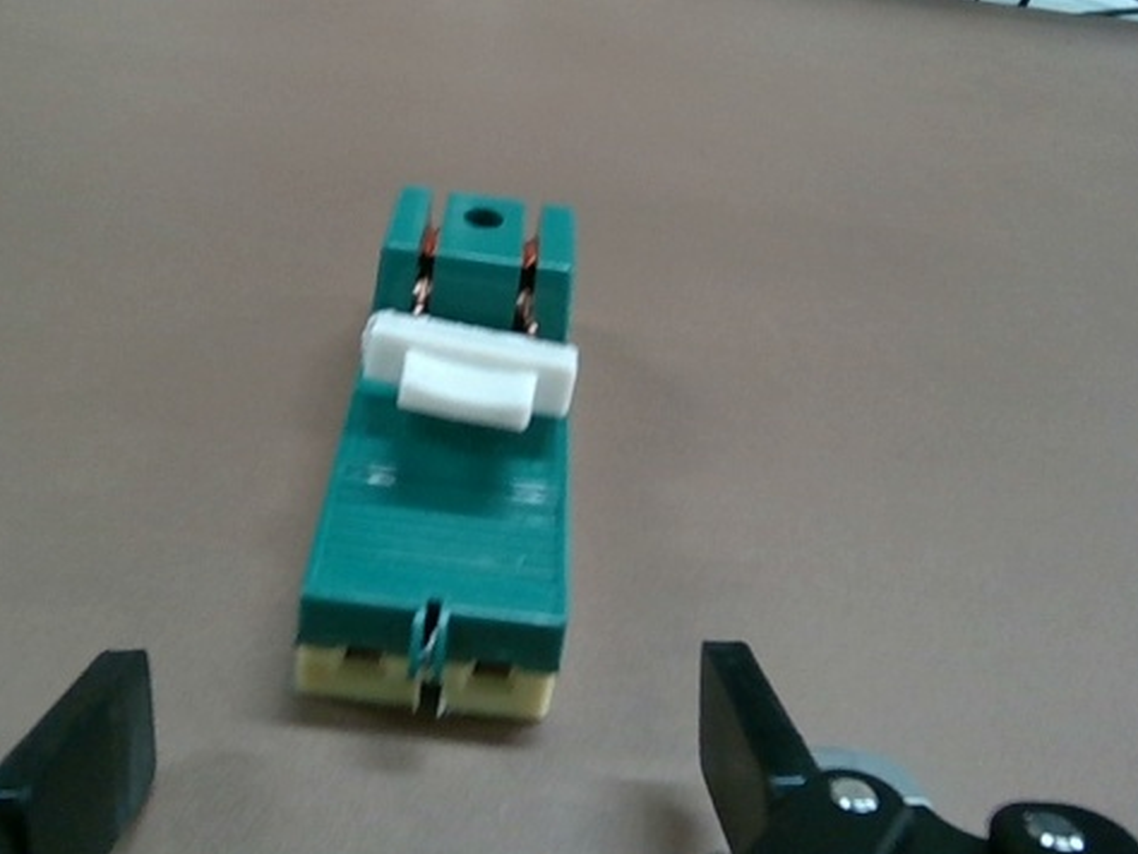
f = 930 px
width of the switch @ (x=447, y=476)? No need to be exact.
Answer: 0.04 meters.
